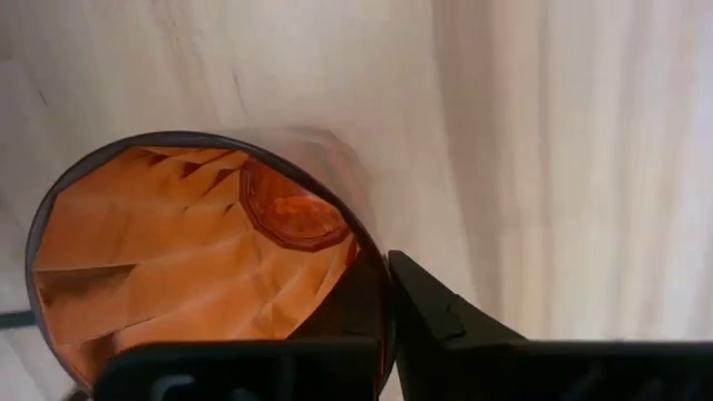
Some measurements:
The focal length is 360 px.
Checking: how far is the point at column 455, row 290 from my camera right now? A rough figure will do.

around 22 cm

Depth-wise, the point at column 378, row 93 or the point at column 480, row 243: which comes first?

the point at column 378, row 93

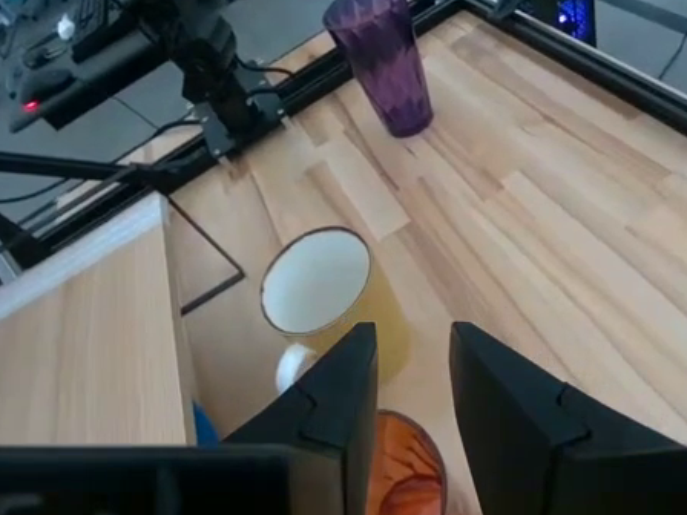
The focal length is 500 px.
Checking: how far is the point at column 68, row 411 from my camera right now? A rough figure will do.

around 35 cm

Depth-wise, the point at column 264, row 425 or the point at column 391, row 337: which comes first?

the point at column 264, row 425

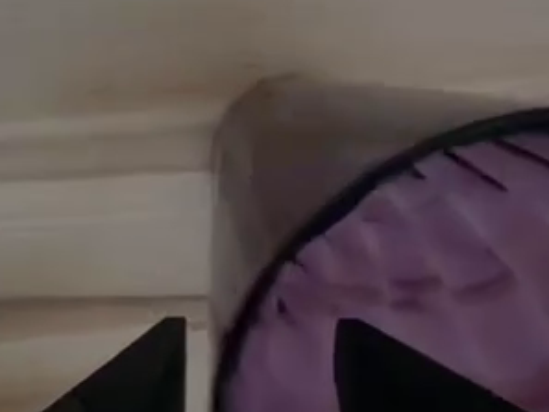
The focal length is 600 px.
Checking: how far is the point at column 501, row 41 from my camera right now? A rough figure will do.

around 25 cm

